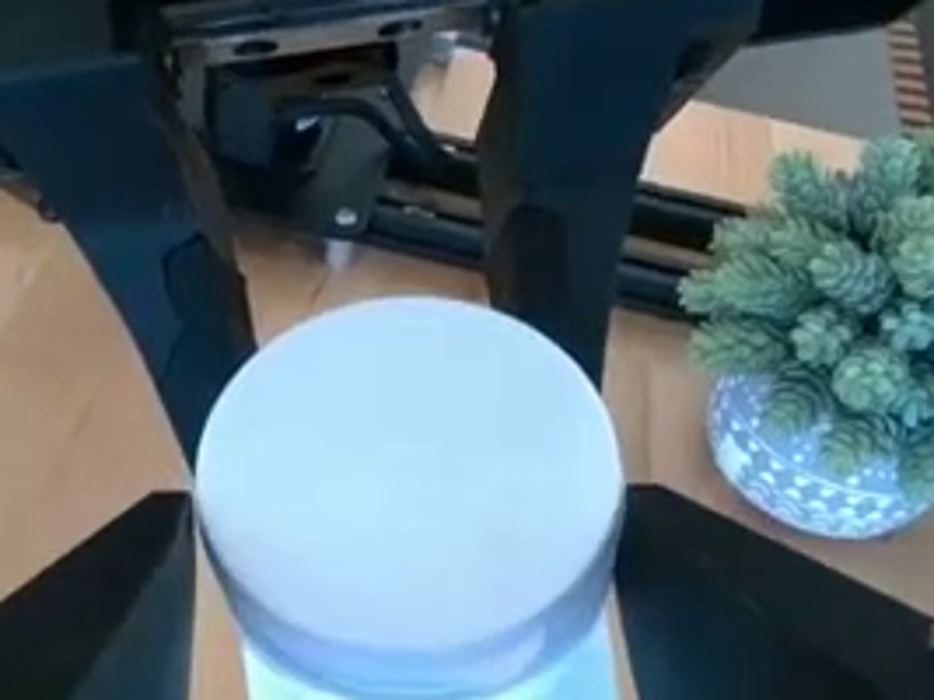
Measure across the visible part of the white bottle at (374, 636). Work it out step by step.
True size ≈ 3.5 cm
Edges: (245, 669), (605, 580)
Size in pixels = √((605 − 245)² + (669 − 580)²) = 371 px
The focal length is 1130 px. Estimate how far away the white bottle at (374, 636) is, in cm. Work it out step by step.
Distance from the camera = focal length × true size ÷ size in pixels = 1130 × 3.5 ÷ 371 = 10.7 cm
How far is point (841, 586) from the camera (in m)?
0.082
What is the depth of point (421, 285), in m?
0.512
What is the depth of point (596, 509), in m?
0.098
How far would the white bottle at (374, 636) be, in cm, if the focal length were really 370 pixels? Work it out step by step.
Distance from the camera = focal length × true size ÷ size in pixels = 370 × 3.5 ÷ 371 = 3.5 cm
